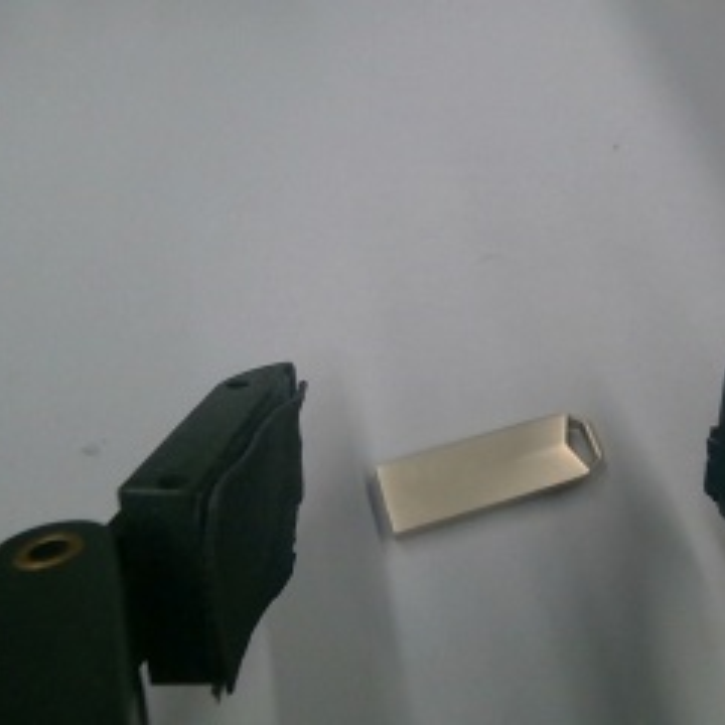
To pick up the small silver USB-style stick, how wide is it across? Tell me briefly. -> The real width of the small silver USB-style stick is roughly 1.3 centimetres.
The small silver USB-style stick: how long? Tell me briefly. -> Along its longest axis, the small silver USB-style stick measures 4.1 centimetres.
